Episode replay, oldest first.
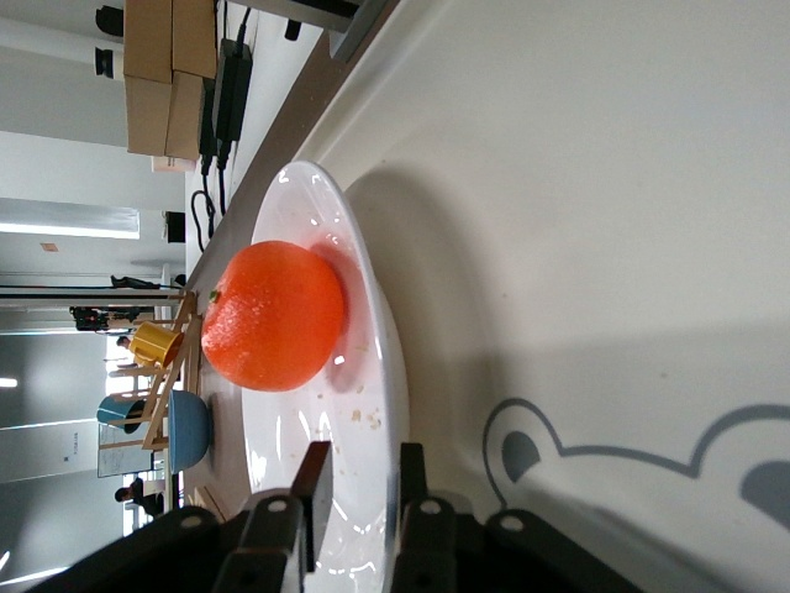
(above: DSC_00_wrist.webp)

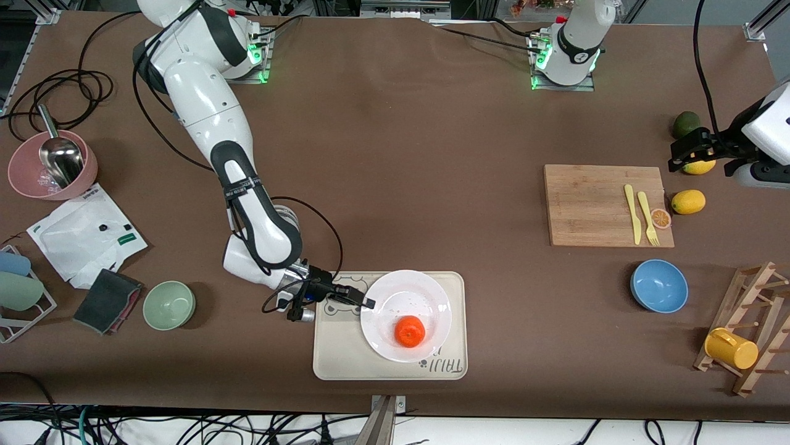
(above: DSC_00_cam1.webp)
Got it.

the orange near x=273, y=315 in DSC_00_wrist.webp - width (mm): 61
